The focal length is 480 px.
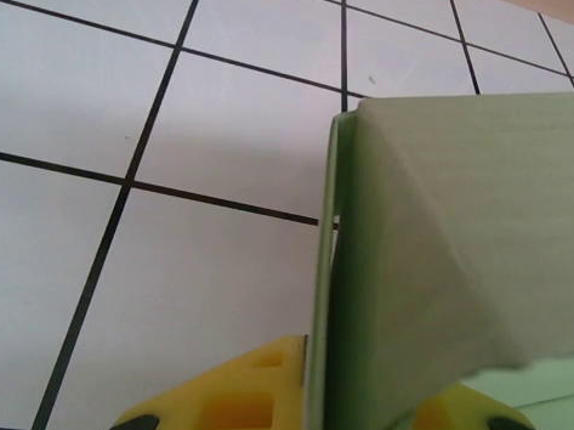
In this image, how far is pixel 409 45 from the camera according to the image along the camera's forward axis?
0.34 meters

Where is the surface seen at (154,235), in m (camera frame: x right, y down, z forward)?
(-0.054, 0.008, 0.200)

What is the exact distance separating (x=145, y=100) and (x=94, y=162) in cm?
4.6

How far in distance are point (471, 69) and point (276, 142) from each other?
0.18 meters

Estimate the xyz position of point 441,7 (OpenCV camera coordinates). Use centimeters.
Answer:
(12.9, -17.3, 38.4)

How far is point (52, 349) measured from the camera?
16.6 centimetres

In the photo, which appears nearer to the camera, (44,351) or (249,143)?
(44,351)

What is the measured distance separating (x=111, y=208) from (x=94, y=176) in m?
0.02

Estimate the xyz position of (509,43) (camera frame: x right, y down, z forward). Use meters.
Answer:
(0.185, -0.143, 0.381)

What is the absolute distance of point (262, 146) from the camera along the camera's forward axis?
24.3cm

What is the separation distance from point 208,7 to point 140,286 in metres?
0.19

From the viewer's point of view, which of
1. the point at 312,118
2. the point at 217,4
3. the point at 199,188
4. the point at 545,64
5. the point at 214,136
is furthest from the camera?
the point at 545,64

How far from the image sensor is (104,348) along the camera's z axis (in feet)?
0.56

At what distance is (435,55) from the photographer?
338 millimetres

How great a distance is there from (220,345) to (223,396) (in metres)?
0.11

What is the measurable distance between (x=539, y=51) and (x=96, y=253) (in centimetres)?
38.1

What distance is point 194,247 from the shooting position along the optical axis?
202 mm

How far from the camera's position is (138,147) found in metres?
0.22

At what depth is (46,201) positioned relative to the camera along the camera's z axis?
0.20 m

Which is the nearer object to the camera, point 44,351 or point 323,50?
point 44,351

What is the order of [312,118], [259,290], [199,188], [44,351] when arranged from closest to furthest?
[44,351], [259,290], [199,188], [312,118]

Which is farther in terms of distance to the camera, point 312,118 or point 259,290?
point 312,118

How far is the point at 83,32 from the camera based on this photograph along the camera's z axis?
0.26m
